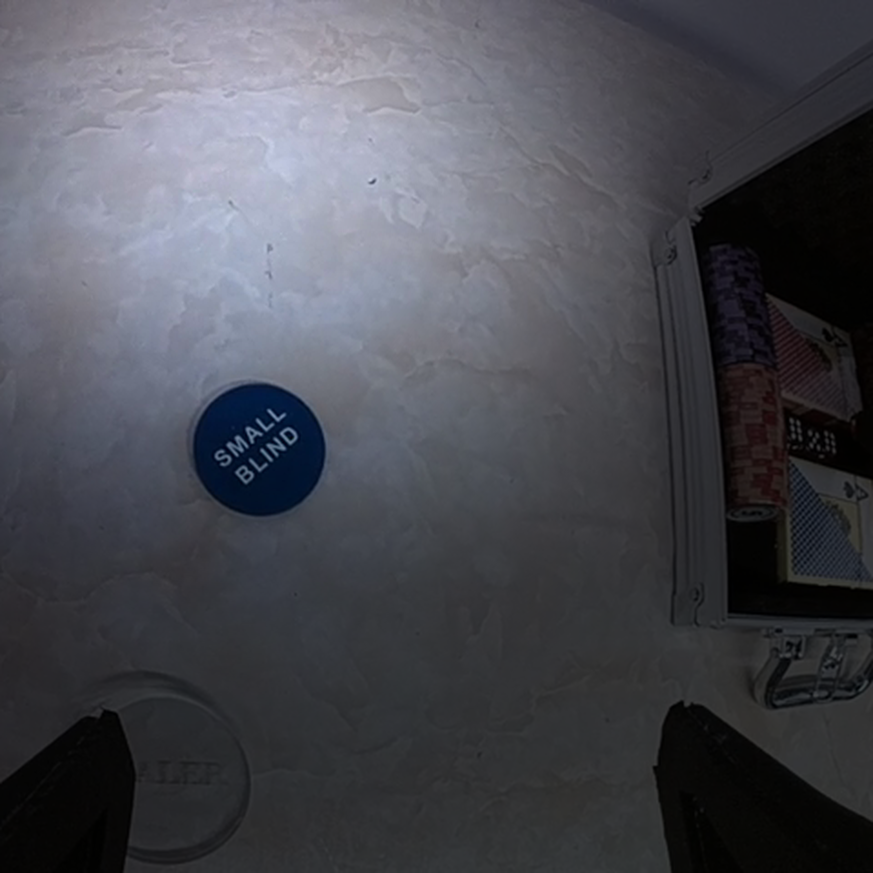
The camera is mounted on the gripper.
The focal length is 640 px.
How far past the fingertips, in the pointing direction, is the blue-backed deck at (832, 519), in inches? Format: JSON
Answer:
{"value_in": 6.5}
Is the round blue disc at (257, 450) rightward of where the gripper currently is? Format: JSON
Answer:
{"value": false}
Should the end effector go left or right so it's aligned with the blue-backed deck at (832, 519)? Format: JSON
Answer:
{"value": "right"}
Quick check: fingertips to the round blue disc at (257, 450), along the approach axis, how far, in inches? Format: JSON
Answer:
{"value_in": 5.6}
